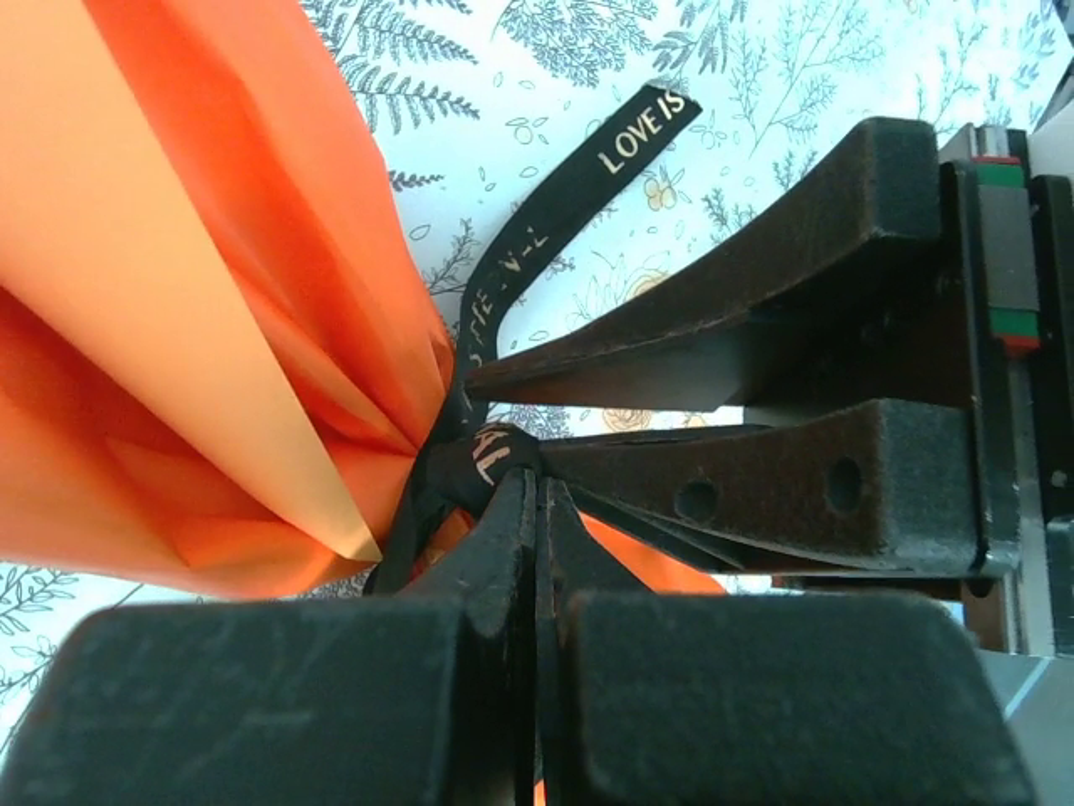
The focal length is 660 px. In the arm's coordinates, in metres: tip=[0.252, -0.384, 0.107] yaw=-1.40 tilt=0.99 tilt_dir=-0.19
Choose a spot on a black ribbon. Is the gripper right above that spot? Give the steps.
Black ribbon: pixel (460, 465)
Spot straight below the gripper: (413, 465)
Error right in the image ≈ -0.011 m, after correcting for the viewing angle (in raw pixels, the point is right of the landing spot)
Error up in the image ≈ 0.004 m
Image right, in the arm's axes = (cos(yaw), sin(yaw)) = (cos(-1.40), sin(-1.40)) = (0.170, -0.985)
Image up, in the arm's axes = (-sin(yaw), cos(yaw)) = (0.985, 0.170)
Move = error right × image right + error up × image up = -0.011 × (0.170, -0.985) + 0.004 × (0.985, 0.170) = (0.002, 0.012) m
New position = tip + move = (0.252, -0.384) + (0.002, 0.012) = (0.254, -0.372) m
Distance to move = √(0.002² + 0.012²) = 0.012 m
Lined up (within 0.02 m)? 0.012 < 0.02, so yes
